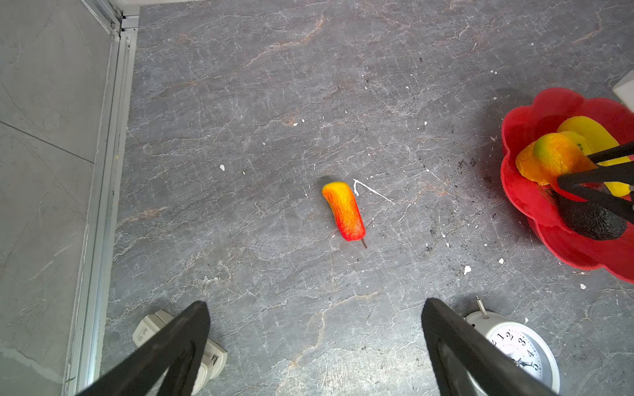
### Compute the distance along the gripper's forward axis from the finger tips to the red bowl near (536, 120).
Approx. 11.3 in.

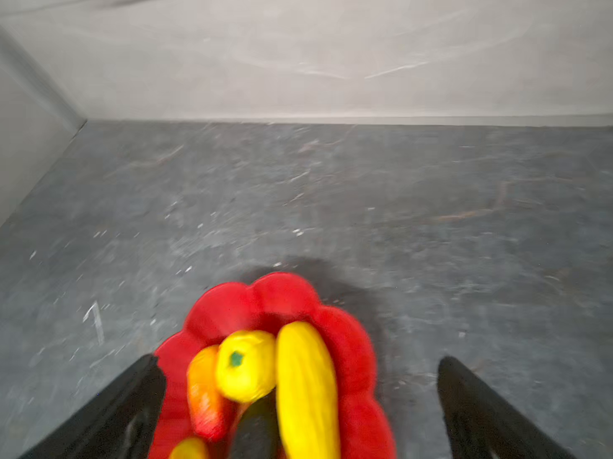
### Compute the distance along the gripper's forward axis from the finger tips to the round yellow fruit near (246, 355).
Approx. 4.9 in.

